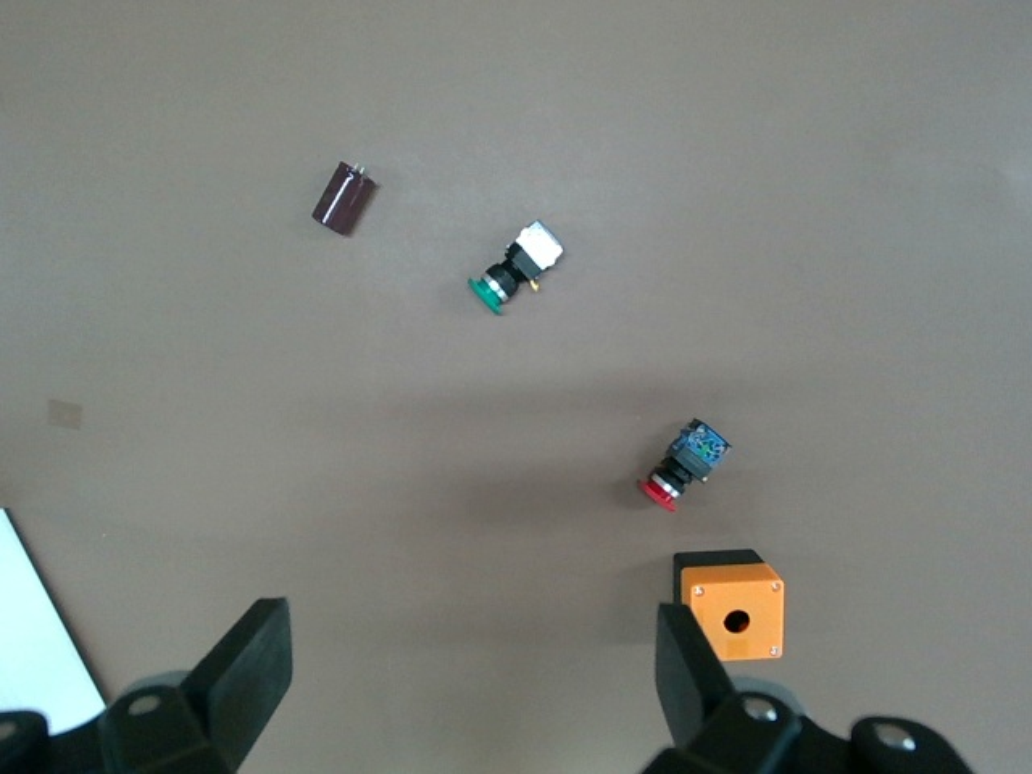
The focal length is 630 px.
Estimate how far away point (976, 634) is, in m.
0.58
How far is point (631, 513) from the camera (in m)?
0.57
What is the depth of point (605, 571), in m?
0.57
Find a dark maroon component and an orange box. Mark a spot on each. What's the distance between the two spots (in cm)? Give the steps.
Dark maroon component: pixel (345, 197), depth ≈ 49.7 cm
Orange box: pixel (732, 592), depth ≈ 51.1 cm
Gap across the image ≈ 44.9 cm
Depth gap = 51.1 − 49.7 = 1.4 cm
Straight-line distance = √(gap across the image² + depth gap²) = √(44.9² + 1.4²) = 44.9 cm
